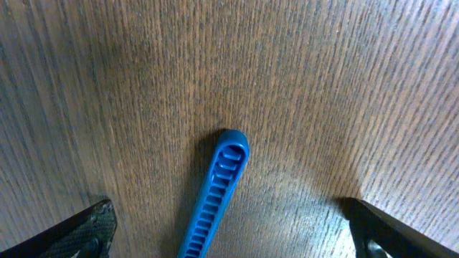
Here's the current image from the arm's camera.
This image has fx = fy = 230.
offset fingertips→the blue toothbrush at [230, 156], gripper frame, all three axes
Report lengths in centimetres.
0.1 centimeters right; 3.2 centimeters up; 0.7 centimeters back
